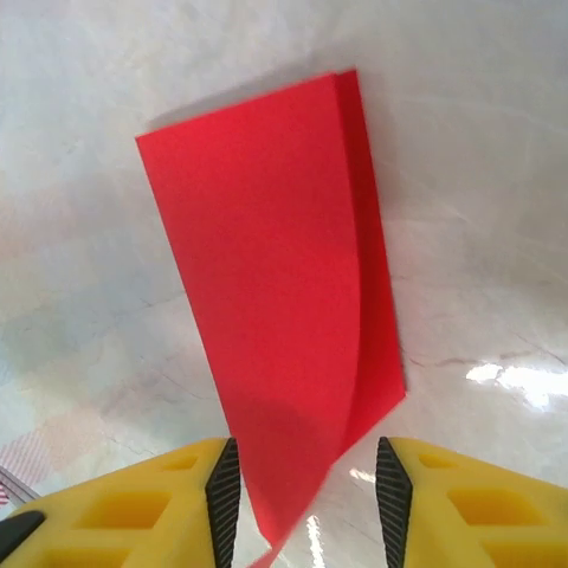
Should the TCP slide left or right to align with the red paper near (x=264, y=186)?
Answer:
Left for the red paper.
From the tips of the fingers, how far forward along the approach axis is the red paper, in inches?
Answer:
Close to 2.7 inches.
Find how much the red paper is above or below the end effector axis, per the wrist camera. (Unit: inches)
Answer:
The red paper is 1.5 inches up.
